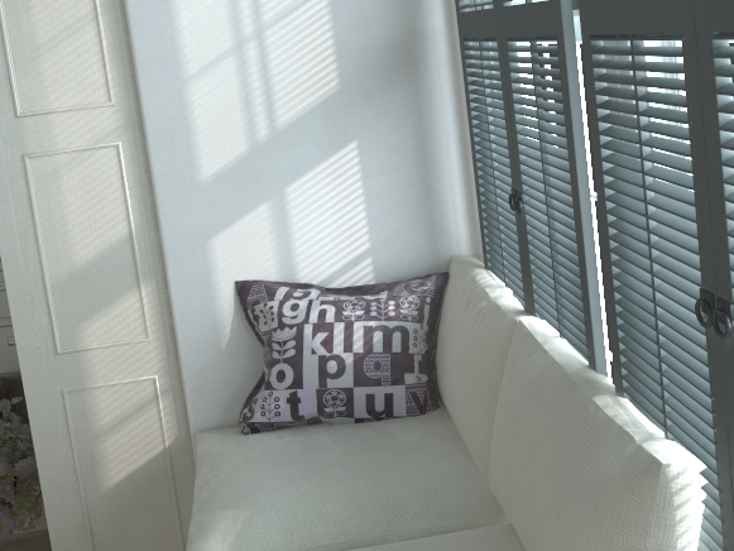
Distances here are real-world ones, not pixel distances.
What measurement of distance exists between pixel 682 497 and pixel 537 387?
503 millimetres

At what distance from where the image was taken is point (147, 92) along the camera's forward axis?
2723 millimetres

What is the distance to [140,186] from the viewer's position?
110 inches

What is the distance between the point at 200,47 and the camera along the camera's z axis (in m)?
2.72

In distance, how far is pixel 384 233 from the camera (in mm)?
2861

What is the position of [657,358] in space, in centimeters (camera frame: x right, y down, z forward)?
(40, 11, 157)

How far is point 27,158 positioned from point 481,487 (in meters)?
1.37

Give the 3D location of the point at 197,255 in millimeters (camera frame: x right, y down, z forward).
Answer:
(-426, -50, 2820)

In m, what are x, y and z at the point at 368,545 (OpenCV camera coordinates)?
(0.00, 0.51, 2.19)

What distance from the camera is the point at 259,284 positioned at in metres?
2.83

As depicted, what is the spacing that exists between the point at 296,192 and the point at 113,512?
968mm

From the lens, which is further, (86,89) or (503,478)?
(86,89)

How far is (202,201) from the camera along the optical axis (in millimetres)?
2794

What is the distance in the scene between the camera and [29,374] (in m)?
2.87

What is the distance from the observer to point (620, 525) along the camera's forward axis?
1.53 m

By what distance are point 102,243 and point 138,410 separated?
1.46ft

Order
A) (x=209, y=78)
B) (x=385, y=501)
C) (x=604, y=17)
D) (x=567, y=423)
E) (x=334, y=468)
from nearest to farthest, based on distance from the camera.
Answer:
(x=604, y=17)
(x=567, y=423)
(x=385, y=501)
(x=334, y=468)
(x=209, y=78)

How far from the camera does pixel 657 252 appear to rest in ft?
5.01

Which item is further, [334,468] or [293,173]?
[293,173]

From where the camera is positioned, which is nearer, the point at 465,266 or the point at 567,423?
the point at 567,423

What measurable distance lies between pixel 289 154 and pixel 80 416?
865 mm

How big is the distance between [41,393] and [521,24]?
1598 millimetres

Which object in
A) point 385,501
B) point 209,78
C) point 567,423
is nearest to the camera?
point 567,423
